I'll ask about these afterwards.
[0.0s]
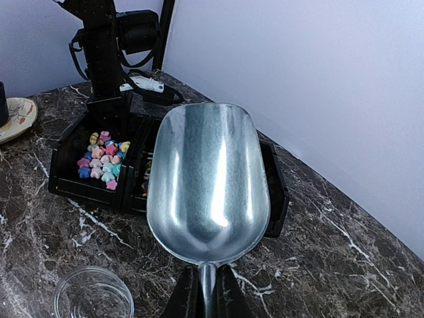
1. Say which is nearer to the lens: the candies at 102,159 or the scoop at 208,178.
The scoop, I think.
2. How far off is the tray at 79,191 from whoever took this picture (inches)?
It's 11.0in away.
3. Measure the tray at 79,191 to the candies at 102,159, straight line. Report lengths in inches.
Roughly 3.1in.
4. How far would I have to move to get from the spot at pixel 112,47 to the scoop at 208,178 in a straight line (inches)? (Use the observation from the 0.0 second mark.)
My estimate is 10.9in.
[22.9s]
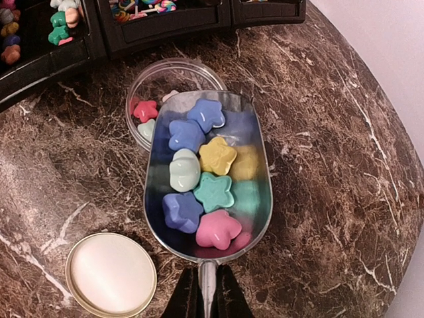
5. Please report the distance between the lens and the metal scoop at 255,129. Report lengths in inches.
Around 4.8in.
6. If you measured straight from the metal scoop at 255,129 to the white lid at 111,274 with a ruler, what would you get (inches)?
Roughly 7.0in in a straight line.
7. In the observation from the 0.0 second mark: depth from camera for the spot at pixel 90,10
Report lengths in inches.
Its depth is about 9.1in.
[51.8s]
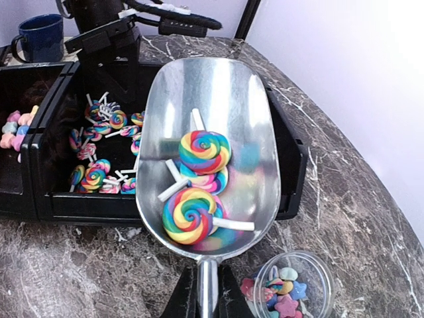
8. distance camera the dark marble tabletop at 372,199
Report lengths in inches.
About 14.4in.
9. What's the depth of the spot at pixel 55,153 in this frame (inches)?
Roughly 6.8in from the viewpoint.
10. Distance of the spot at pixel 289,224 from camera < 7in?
no
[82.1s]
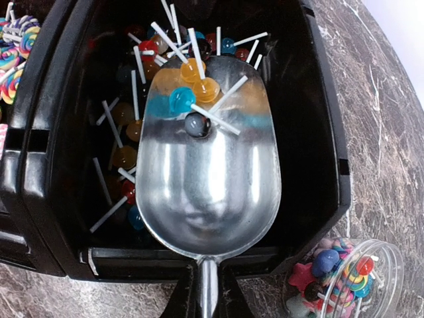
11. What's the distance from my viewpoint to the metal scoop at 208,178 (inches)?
Approximately 4.1in.
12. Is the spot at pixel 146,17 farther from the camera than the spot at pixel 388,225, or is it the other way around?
the spot at pixel 388,225
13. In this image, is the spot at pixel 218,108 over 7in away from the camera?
no
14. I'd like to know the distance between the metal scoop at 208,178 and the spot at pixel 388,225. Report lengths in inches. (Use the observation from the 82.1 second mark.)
~9.8in
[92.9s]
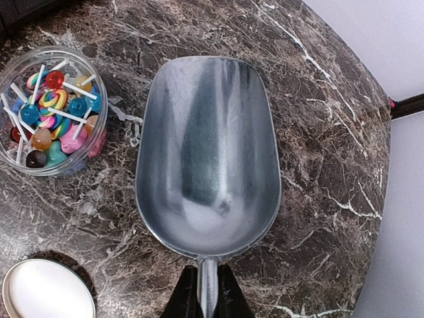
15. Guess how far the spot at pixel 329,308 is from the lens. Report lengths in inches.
The camera is 9.7in from the spot at pixel 329,308.
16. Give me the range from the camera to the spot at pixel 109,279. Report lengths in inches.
It's about 6.3in away.
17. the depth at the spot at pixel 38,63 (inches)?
Close to 4.9in.
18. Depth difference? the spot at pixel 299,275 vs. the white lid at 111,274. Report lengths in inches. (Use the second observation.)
By about 2.1in.
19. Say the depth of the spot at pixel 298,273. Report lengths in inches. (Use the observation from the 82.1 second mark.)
I'd say 5.7in.
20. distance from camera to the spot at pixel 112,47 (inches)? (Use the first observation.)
Around 11.3in.
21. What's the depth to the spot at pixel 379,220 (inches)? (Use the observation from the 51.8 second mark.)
It's roughly 13.3in from the lens.
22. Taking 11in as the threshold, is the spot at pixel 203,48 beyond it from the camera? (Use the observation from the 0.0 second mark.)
yes
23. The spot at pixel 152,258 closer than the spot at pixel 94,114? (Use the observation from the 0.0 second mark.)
yes
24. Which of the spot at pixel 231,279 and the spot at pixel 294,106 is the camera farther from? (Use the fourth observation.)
The spot at pixel 294,106 is deeper.
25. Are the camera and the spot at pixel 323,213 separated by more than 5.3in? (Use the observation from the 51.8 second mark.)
yes
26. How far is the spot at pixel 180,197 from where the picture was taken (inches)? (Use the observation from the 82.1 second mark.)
Approximately 3.9in.
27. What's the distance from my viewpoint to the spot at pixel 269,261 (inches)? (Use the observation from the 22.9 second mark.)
The spot at pixel 269,261 sits about 8.8in away.
